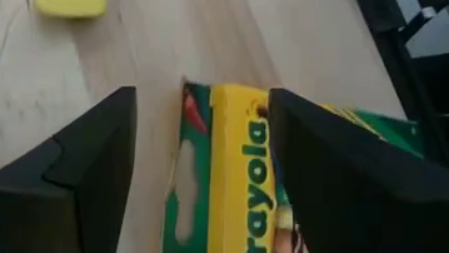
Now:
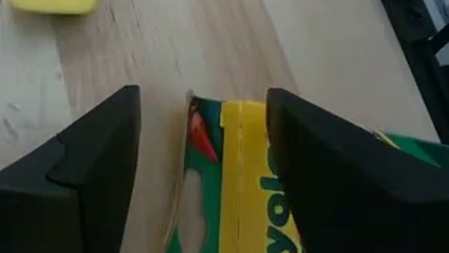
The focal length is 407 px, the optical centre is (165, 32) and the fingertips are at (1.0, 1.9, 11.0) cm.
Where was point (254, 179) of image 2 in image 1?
[237, 147]
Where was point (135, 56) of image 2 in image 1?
[138, 49]
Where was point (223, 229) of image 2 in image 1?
[212, 189]
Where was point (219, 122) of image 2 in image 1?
[208, 102]
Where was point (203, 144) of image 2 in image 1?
[195, 120]
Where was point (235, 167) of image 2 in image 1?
[222, 138]
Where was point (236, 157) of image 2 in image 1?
[223, 130]
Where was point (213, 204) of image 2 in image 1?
[204, 169]
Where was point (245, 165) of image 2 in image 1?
[230, 137]
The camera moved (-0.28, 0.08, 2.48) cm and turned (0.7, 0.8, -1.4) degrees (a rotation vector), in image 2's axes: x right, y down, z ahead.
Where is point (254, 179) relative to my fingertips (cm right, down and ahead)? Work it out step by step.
In image 1: (237, 147)
Lens distortion: small
With the camera's turn undone = (237, 147) rotated by (-0.7, -0.8, 1.4) degrees = (229, 154)
Shift in x = 229 - 254 = -25 px
Pixels from centre = 229 - 165 = 64 px
Depth = (focal length * move right - pixels from centre * move ahead) / shift = (407 * (-0.28) - 64 * 2.48) / (-25) = (-113.96 - 158.72) / (-25) = -272.68 / (-25) = 10.9 cm
Right of the camera = (x - centre x) * depth / focal length = (254 - 165) * 10.9 / 407 = 2.4 cm
Down from the camera = (y - centre y) * depth / focal length = (179 - 32) * 10.9 / 407 = 3.9 cm
Offset = (right, down, depth) - fingertips = (2.4, 3.9, 10.9) - (1.0, 1.9, 11.0) = (1.4, 2.0, -0.1) cm
Is that point where the fingertips would close? no
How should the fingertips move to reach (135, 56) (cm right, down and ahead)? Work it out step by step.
In image 1: (138, 49)
Lens distortion: small
With the camera's turn undone = (138, 49) rotated by (-0.7, -0.8, 1.4) degrees = (132, 53)
Shift in x = 132 - 135 = -3 px, too small to triangulate
Depth by eye ≈ 11.6 cm
Right of the camera = (x - centre x) * depth / focal length = (135 - 165) * 11.6 / 407 = -0.9 cm
Down from the camera = (y - centre y) * depth / focal length = (56 - 32) * 11.6 / 407 = 0.7 cm
Offset = (right, down, depth) - fingertips = (-0.9, 0.7, 11.6) - (1.0, 1.9, 11.0) = (-1.9, -1.2, 0.6) cm
Is that point where the fingertips would close? maybe
